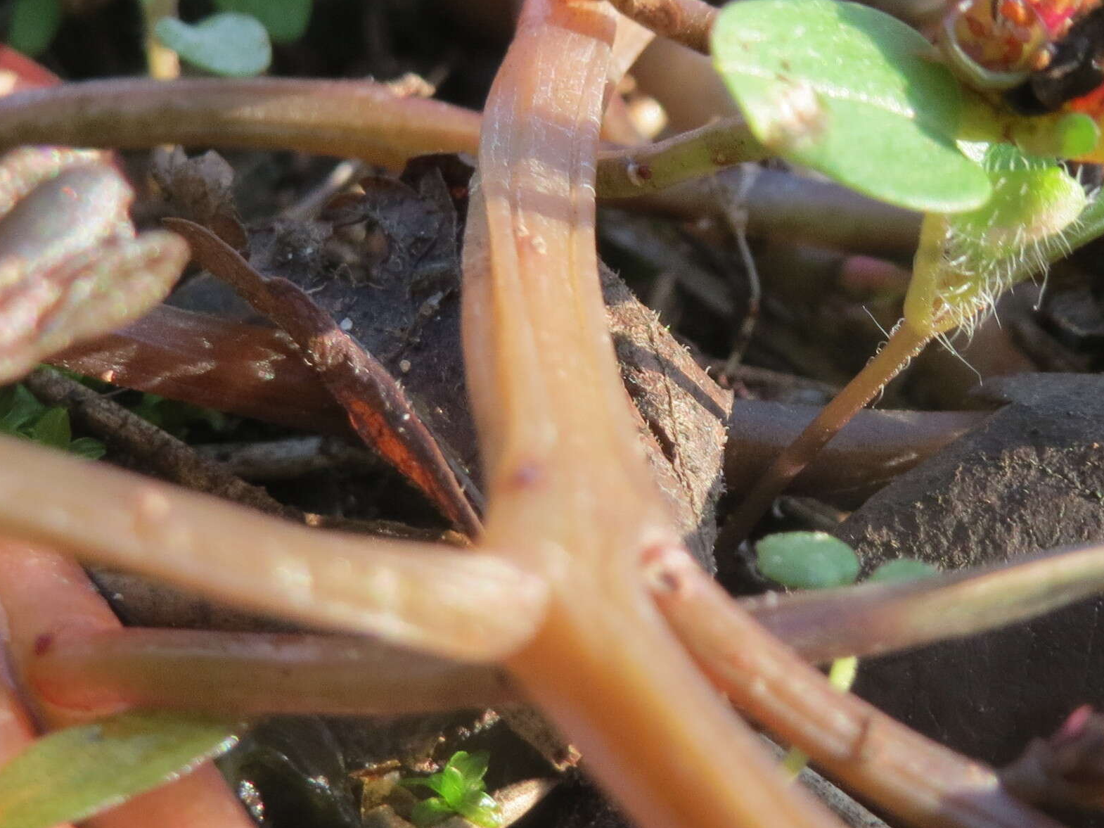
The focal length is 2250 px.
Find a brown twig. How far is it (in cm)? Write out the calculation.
Location: (342, 376)
Opposite edges: (186, 219), (482, 523)
Size in the image = √((482 - 186)² + (523 - 219)²) = 424 px
Physical size ≈ 1.6 cm
Distance from the camera = focal length · physical size / size in the image = 2250 · 1.6 / 424 = 8.5 cm
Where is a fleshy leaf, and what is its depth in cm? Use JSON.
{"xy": [89, 770], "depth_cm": 7.2}
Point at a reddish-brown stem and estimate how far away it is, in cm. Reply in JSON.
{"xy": [157, 122], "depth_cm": 9.5}
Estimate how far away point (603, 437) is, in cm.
7.4
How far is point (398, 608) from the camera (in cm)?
6.7
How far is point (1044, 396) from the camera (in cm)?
9.3
